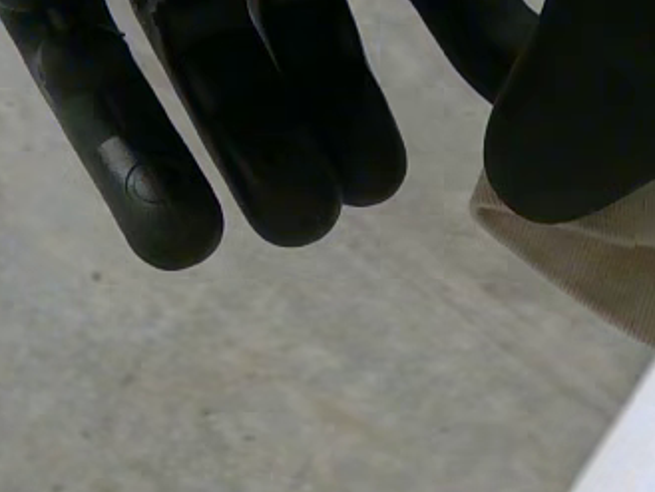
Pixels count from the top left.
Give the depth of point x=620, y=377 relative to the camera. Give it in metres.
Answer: 0.501 metres.
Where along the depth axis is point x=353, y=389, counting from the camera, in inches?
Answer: 19.2 inches.
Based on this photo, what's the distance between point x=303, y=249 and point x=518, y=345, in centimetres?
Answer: 15.3 centimetres.
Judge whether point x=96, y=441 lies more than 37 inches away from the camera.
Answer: No.
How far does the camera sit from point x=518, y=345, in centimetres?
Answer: 50.1 centimetres.
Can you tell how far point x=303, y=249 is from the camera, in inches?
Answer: 19.9 inches.
